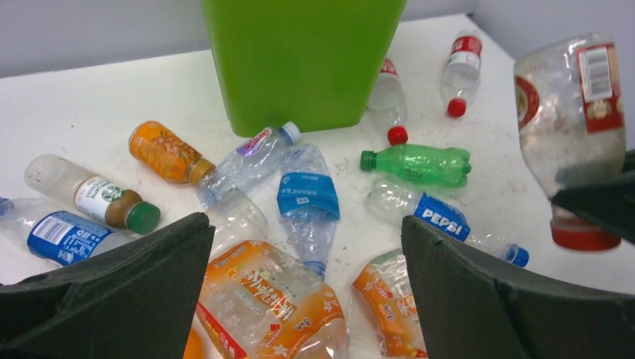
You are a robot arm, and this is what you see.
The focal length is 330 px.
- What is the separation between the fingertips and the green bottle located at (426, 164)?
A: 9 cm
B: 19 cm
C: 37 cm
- C
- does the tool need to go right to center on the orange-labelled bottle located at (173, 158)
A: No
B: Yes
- A
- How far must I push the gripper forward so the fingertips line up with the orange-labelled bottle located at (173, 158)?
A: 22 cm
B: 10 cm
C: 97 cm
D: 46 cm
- A
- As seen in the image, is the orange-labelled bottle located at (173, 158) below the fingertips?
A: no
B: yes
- A
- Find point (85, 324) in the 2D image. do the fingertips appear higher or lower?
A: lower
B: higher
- B
